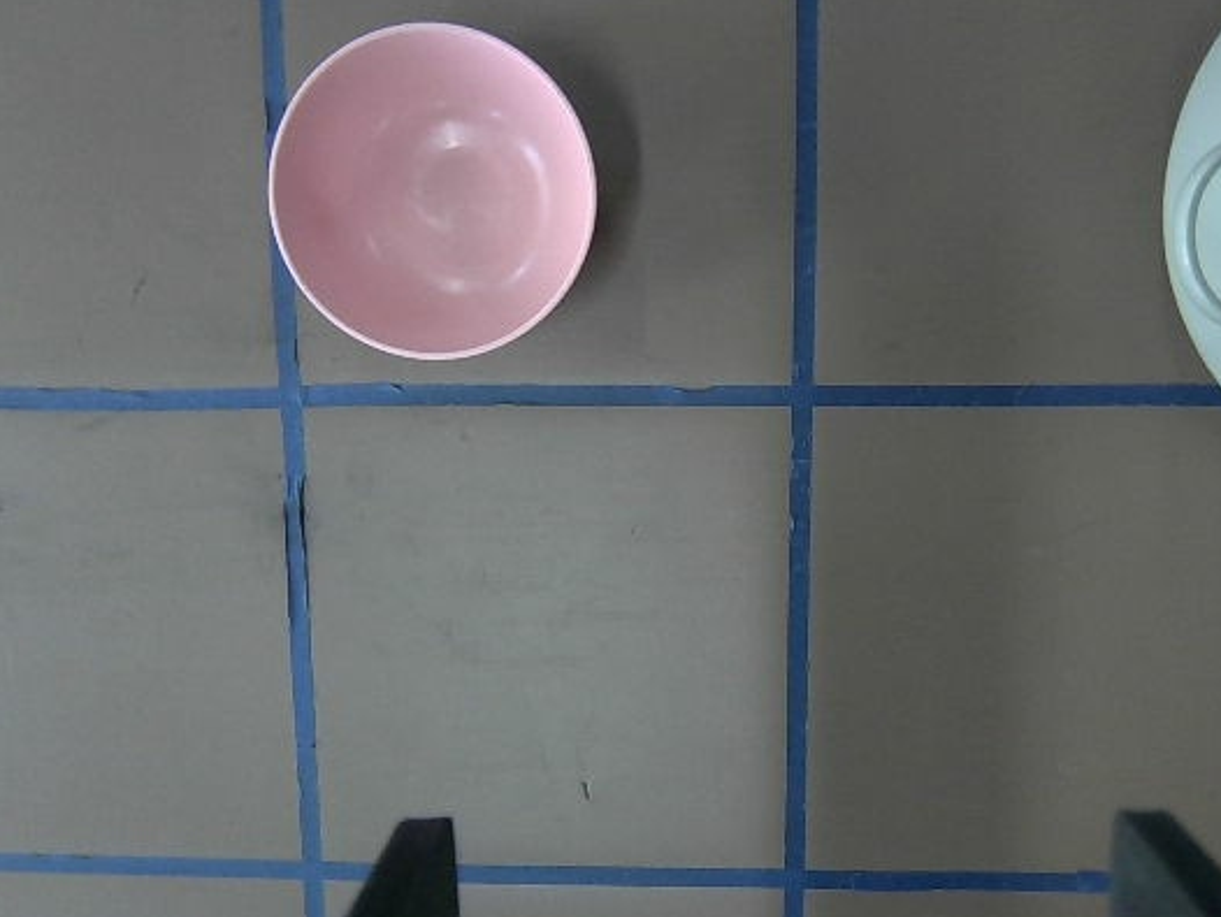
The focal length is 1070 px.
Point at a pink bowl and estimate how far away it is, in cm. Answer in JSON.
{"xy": [432, 170], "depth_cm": 48.0}
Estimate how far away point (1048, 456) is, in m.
0.49
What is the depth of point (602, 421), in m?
0.50
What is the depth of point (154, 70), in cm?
48.8
